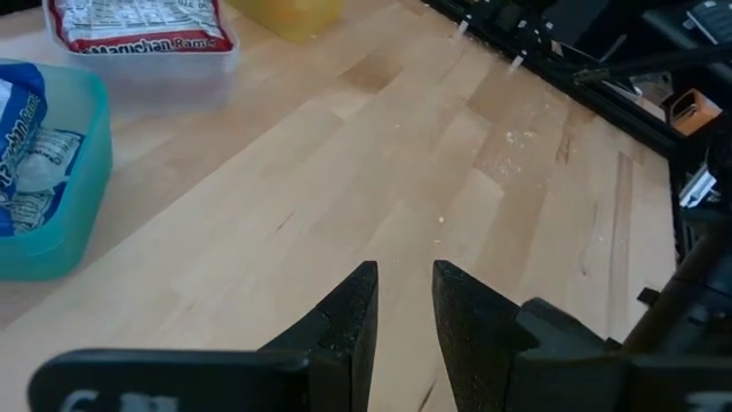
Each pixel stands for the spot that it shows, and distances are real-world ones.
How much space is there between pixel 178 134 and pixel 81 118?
0.070 meters

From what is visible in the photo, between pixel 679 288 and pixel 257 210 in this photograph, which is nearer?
pixel 679 288

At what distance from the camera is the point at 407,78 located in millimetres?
480

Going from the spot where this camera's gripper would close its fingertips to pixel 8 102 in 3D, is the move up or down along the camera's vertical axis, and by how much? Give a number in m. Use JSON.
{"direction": "up", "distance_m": 0.083}

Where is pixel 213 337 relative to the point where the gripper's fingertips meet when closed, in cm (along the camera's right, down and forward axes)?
(-11.2, 6.4, 13.0)

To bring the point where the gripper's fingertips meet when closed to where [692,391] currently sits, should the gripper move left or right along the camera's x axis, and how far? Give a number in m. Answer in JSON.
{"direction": "right", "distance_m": 0.021}

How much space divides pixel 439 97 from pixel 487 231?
200mm

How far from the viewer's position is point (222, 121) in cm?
34.0

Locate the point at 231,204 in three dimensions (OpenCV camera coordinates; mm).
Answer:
(-111, -4, 297)

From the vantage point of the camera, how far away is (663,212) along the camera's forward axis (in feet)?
1.692

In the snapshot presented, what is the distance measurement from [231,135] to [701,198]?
651mm

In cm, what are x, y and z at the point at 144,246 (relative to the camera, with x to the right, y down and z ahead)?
(-15.7, 2.6, 25.6)

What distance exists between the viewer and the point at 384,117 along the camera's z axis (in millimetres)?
422

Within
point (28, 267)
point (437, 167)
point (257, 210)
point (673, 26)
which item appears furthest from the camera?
point (673, 26)

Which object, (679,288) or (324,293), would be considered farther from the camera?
(324,293)

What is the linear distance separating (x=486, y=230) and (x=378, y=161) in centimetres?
13.1

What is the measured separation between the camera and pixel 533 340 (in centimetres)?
6.1

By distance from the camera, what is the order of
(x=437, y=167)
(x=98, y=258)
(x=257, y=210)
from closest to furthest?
1. (x=98, y=258)
2. (x=257, y=210)
3. (x=437, y=167)

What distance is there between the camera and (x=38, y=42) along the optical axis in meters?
0.320

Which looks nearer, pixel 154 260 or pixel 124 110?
pixel 154 260

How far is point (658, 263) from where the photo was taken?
1.460 feet

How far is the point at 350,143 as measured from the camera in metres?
0.380

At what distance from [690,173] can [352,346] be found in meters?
0.733

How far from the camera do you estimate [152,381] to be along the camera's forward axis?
0.118 feet

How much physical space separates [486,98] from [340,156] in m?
0.268

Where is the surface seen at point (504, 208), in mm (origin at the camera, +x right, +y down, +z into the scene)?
(148, -1, 405)

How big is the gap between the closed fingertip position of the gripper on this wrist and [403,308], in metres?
0.197
